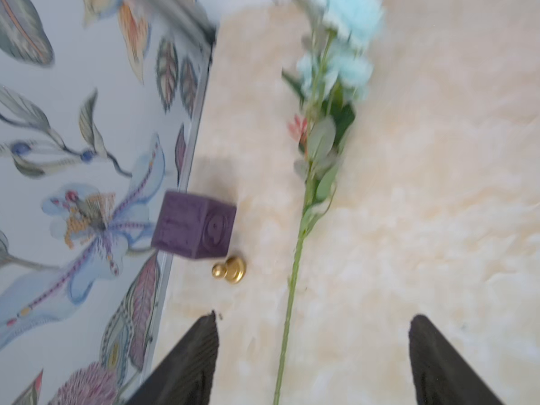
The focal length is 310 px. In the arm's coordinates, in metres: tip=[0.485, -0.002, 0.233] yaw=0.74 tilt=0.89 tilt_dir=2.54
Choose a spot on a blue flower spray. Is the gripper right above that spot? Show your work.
Blue flower spray: at (354, 14)
Spot straight below the gripper: (375, 307)
Error right in the picture: about 0.010 m, after correcting for the viewing angle (in raw pixels, the point is left of the landing spot)
Error up in the picture: about 0.210 m
Picture right, in the arm's axes = (cos(yaw), sin(yaw)) = (cos(0.74), sin(0.74)) = (0.738, 0.674)
Picture up, in the arm's axes = (-sin(yaw), cos(yaw)) = (-0.674, 0.738)
Move = error right * picture right + error up * picture up = 0.010 * (0.738, 0.674) + 0.210 * (-0.674, 0.738) = (-0.134, 0.162) m
Target = tip + move = (0.485, -0.002) + (-0.134, 0.162) = (0.351, 0.160) m
Length of the move = sqrt((-0.134)^2 + 0.162^2) = 0.210 m
Lined up (within 0.02 m)? 0.210 >= 0.02, so no
